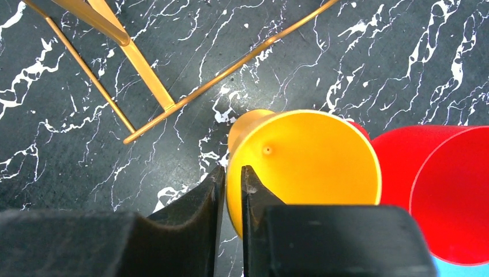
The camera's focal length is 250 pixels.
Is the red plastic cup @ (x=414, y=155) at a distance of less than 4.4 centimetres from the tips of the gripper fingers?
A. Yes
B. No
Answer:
B. No
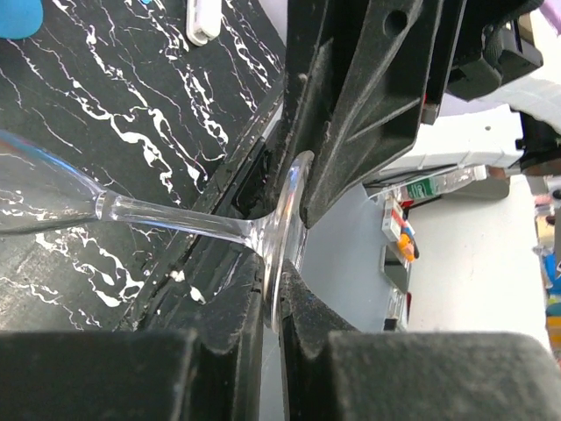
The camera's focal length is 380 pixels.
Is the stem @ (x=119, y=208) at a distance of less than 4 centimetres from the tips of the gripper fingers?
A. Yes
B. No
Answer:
B. No
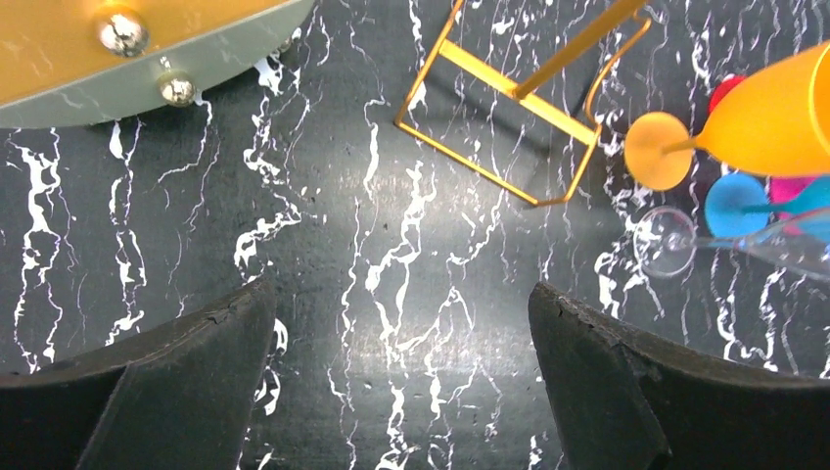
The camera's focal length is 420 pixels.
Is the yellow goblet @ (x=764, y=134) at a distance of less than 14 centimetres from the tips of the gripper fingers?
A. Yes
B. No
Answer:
B. No
